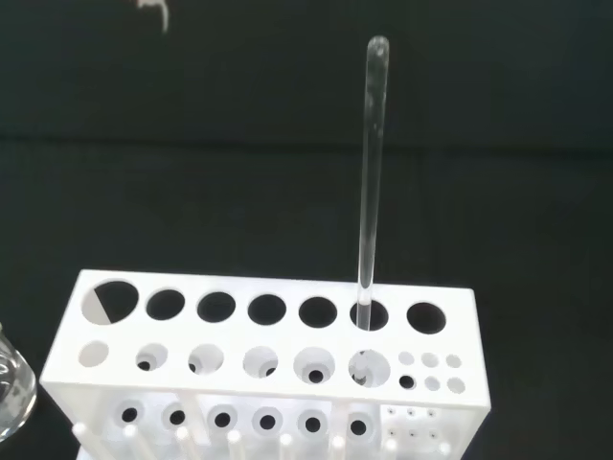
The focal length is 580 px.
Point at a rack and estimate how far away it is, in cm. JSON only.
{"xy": [267, 383], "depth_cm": 29.7}
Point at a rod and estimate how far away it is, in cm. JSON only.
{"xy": [369, 172], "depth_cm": 26.3}
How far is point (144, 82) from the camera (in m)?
0.597
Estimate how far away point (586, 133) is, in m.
0.549
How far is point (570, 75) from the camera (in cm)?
60.6
